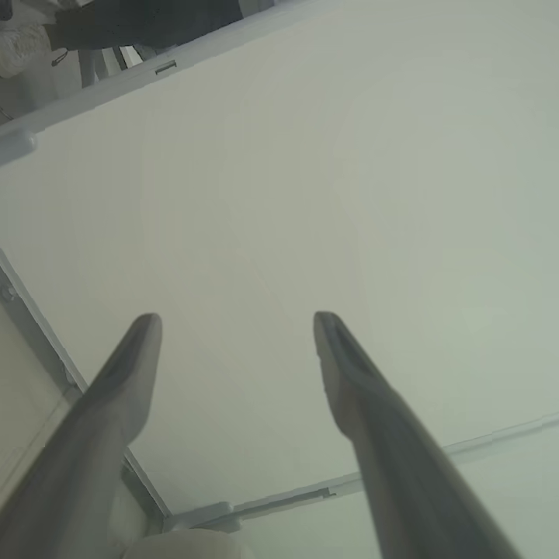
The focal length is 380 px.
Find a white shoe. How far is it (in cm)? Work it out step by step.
Location: (14, 45)
Edges: (8, 29), (25, 67)
Apparent size = √((25 − 8)² + (67 − 29)²) = 42 px
Physical size ≈ 11.7 cm
Depth = focal length × physical size ÷ apparent size = 380 × 11.7 ÷ 42 = 105.9 cm
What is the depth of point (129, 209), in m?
0.68
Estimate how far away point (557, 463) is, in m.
0.94
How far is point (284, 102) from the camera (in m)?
0.62
